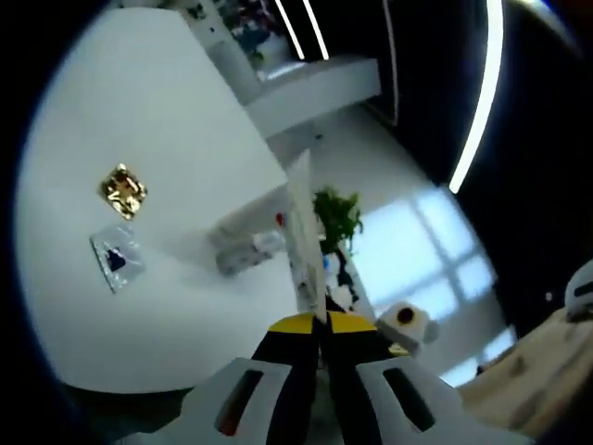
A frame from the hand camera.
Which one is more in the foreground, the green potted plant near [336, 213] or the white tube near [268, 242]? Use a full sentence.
Of the green potted plant near [336, 213] and the white tube near [268, 242], the one in front from the camera's view is the white tube.
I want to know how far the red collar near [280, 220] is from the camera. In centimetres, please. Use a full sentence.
The red collar near [280, 220] sits 34.6 centimetres from the camera.
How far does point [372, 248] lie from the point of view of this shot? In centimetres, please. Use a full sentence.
Point [372, 248] appears at a camera distance of 235.9 centimetres.
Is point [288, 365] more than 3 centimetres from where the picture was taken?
Yes.
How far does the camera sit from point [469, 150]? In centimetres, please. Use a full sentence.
Point [469, 150] sits 152.0 centimetres from the camera.
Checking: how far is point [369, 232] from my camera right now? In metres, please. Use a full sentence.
Measured from the camera, point [369, 232] is 2.436 metres away.
